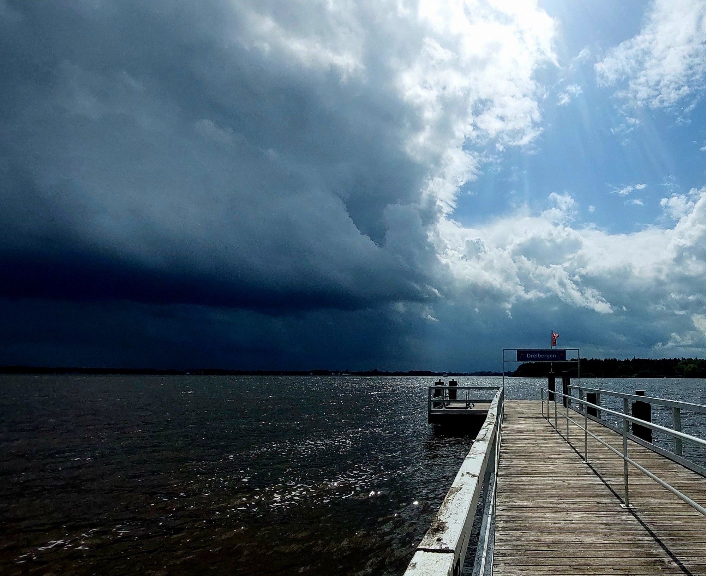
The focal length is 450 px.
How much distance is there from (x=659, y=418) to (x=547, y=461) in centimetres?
3370

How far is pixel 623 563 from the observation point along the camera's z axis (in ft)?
14.3

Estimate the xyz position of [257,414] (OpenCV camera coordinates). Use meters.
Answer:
(-8.28, 10.90, 38.66)

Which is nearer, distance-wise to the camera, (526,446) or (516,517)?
(516,517)

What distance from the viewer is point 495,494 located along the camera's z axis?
6613 millimetres

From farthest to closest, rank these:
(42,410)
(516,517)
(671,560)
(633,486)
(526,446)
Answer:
(42,410) → (526,446) → (633,486) → (516,517) → (671,560)

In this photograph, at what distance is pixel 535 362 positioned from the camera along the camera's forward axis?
19.1 meters

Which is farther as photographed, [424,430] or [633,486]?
[424,430]

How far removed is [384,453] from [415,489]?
20.8 feet

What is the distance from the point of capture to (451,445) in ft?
69.5

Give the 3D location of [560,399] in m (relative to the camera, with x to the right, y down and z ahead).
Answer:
(10.78, 5.76, 23.22)

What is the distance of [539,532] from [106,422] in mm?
34121

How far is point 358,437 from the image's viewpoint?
2509 centimetres

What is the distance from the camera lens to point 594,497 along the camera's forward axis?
6422 mm

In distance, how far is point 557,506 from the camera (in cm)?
603

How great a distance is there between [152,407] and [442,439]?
3327 cm

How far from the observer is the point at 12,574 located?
27.7ft

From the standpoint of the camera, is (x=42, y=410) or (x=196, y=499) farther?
(x=42, y=410)

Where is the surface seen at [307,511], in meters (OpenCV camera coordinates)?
(-1.20, 5.90, 11.78)

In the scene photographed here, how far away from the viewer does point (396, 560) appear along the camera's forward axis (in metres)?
8.99

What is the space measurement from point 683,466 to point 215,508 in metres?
10.8

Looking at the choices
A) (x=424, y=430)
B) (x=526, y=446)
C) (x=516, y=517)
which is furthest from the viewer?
(x=424, y=430)

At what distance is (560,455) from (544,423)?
211 inches
